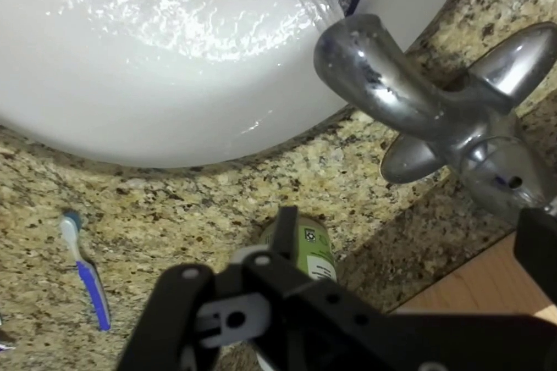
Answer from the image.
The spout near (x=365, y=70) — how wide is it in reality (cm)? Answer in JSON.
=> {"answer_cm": 3.3}
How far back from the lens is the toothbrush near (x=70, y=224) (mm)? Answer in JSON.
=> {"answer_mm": 314}
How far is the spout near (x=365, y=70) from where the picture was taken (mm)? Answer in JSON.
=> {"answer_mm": 191}
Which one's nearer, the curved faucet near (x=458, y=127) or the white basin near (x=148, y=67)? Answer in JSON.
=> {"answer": "curved faucet"}
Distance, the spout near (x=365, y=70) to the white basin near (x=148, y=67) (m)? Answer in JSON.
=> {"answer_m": 0.251}
